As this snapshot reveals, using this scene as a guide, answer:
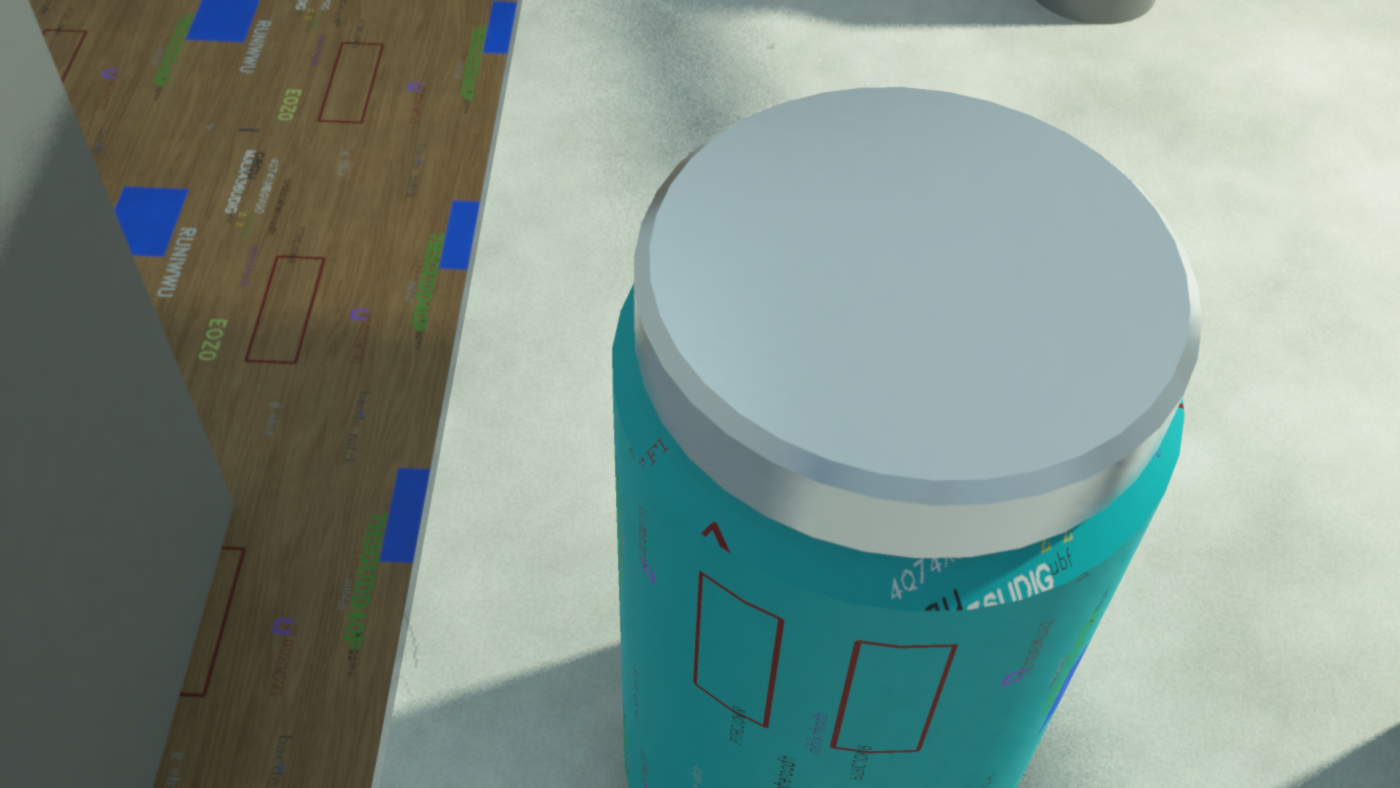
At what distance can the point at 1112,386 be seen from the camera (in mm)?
165

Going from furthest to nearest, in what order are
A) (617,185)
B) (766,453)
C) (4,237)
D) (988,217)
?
(4,237) > (617,185) > (988,217) > (766,453)

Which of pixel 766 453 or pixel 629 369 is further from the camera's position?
pixel 629 369

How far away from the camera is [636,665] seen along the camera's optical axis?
228 millimetres

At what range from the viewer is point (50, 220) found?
807 mm

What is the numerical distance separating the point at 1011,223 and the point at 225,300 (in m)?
1.207

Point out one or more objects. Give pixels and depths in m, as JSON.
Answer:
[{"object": "jar", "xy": [884, 440], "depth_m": 0.159}]

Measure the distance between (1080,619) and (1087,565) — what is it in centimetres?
1.7

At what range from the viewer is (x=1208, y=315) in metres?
0.375

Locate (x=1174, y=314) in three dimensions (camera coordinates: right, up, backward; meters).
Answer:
(0.058, 0.010, -0.173)

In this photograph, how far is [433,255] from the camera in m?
1.332

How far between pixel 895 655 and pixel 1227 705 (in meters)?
0.159

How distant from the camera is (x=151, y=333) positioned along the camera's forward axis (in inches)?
37.89

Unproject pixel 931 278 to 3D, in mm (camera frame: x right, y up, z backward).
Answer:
(29, 14, -175)

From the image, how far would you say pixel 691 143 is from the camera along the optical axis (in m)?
0.412

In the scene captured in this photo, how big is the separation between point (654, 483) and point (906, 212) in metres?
0.048

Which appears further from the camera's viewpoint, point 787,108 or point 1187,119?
point 1187,119

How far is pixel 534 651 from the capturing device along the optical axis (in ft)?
1.008
